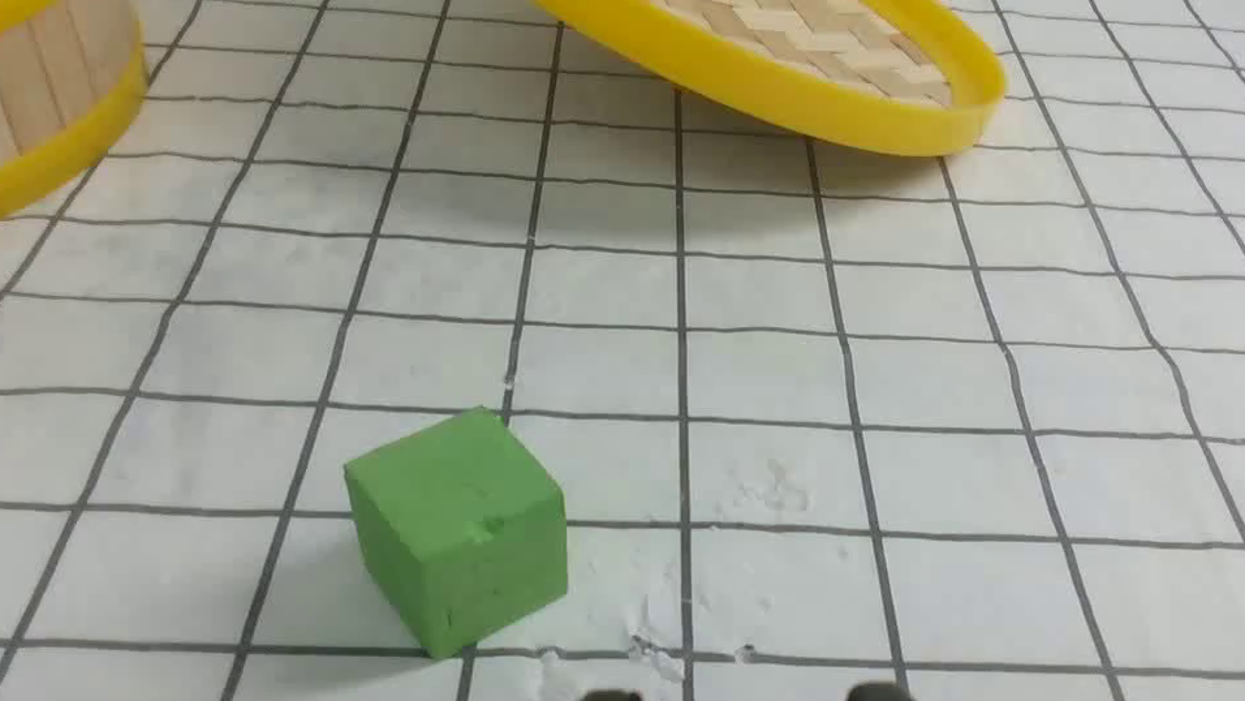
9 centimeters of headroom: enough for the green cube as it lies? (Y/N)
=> Y
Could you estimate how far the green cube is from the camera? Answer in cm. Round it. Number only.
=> 24
